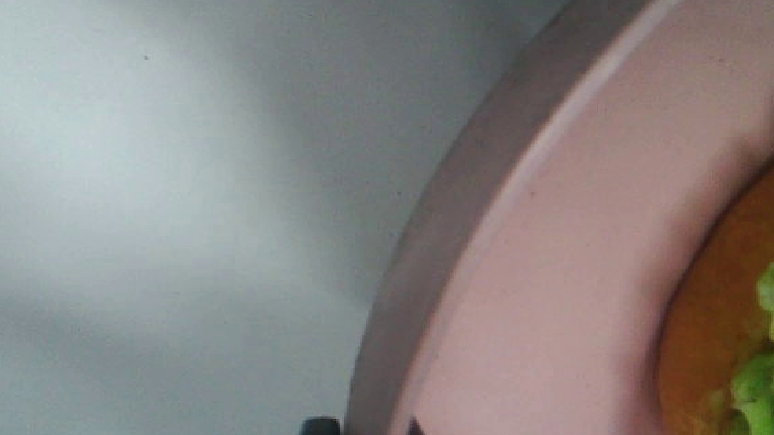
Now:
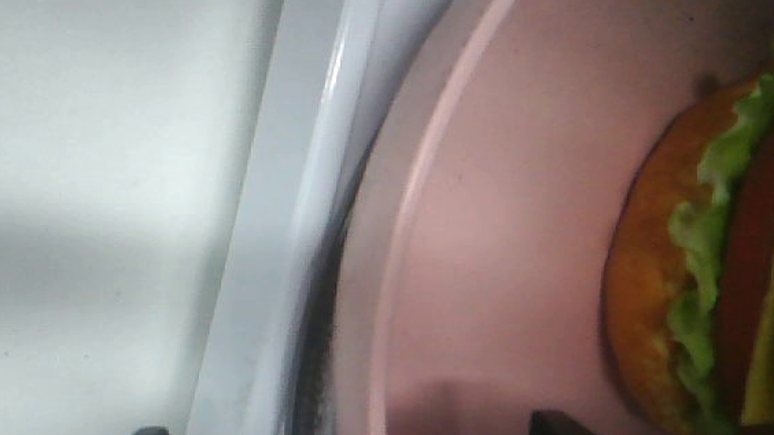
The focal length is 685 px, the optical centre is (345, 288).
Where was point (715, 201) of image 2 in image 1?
out of view
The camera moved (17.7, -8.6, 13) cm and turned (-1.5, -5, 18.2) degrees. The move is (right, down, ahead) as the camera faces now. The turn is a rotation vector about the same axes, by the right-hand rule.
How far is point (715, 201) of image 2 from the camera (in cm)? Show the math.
Same point in image 1: out of view, so can't triangulate
Depth by eye ≈ 15.1 cm
